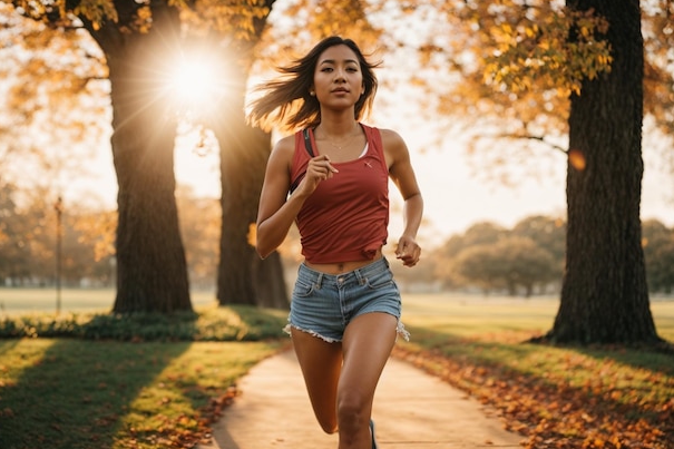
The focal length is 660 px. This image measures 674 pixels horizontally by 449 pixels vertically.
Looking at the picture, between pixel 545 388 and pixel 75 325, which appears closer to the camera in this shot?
pixel 545 388

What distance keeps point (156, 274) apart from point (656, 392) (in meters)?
9.39

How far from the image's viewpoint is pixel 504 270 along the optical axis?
7378cm

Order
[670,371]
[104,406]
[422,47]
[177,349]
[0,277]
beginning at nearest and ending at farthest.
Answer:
[104,406] < [670,371] < [177,349] < [422,47] < [0,277]

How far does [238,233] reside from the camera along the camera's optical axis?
17.9m

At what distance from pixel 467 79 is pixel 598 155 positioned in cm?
556

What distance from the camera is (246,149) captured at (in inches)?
698

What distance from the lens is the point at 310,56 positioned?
3883mm

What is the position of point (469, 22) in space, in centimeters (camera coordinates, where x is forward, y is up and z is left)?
(1138, 346, -227)

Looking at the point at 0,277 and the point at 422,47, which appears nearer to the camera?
the point at 422,47

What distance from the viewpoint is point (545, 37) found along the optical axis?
8.56 metres

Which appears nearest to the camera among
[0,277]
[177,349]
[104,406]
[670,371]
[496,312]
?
[104,406]

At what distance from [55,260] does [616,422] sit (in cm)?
6925

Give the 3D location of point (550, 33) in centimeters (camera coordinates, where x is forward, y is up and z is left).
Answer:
(846, 243, -272)

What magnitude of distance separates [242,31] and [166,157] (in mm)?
3496

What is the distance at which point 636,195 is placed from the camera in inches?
385

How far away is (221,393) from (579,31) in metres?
6.93

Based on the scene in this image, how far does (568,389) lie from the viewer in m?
7.81

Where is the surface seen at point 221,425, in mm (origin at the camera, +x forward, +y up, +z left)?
(6007, -1823, 1053)

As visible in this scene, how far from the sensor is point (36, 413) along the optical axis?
588cm

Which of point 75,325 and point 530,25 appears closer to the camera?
point 530,25

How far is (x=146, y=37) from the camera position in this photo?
13.1 meters

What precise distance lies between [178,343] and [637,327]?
24.2 feet
